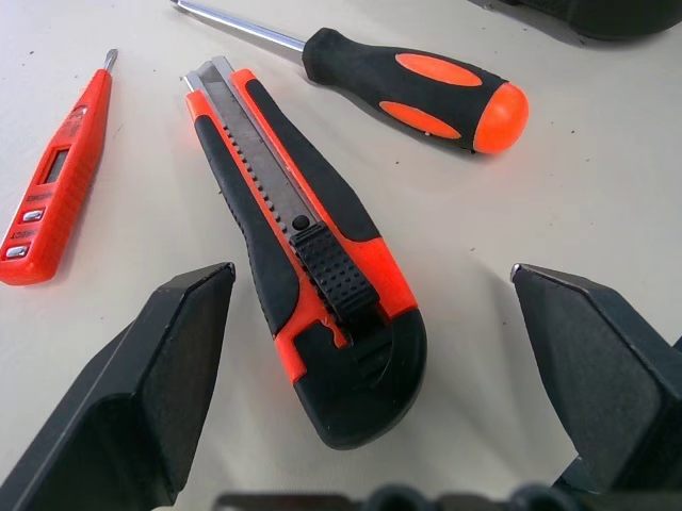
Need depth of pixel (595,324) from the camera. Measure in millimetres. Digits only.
70
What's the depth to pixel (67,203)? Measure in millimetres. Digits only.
133
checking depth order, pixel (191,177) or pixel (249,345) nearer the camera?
pixel (249,345)
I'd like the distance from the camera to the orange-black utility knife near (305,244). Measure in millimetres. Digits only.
105
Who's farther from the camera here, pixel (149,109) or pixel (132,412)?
pixel (149,109)
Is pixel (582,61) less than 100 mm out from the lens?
no
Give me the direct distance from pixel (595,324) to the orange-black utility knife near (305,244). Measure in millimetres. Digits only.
64
